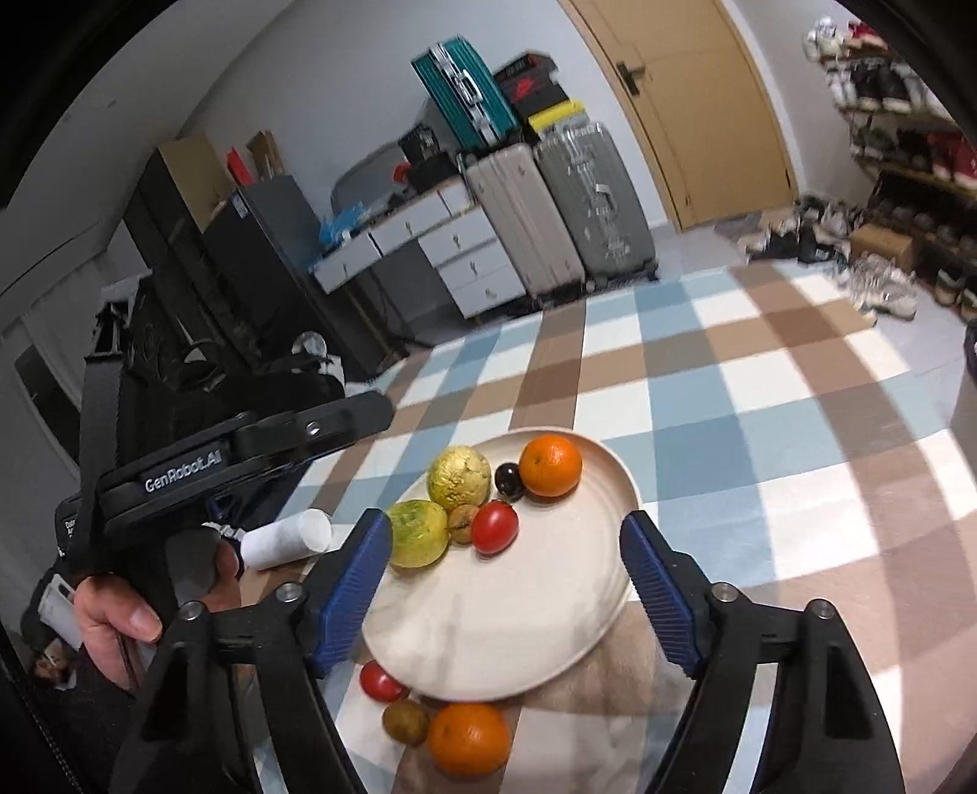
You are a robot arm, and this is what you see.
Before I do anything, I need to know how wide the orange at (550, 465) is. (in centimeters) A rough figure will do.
Looks like 4 centimeters.
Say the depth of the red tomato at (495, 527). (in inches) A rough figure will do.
9 inches from the camera.
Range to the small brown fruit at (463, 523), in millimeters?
The small brown fruit at (463, 523) sits about 252 millimeters away.
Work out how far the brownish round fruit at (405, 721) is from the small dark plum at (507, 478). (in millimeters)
~179 millimeters
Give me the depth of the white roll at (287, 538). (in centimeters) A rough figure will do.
Depth: 32 centimeters.
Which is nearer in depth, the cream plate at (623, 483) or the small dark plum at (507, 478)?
That would be the cream plate.
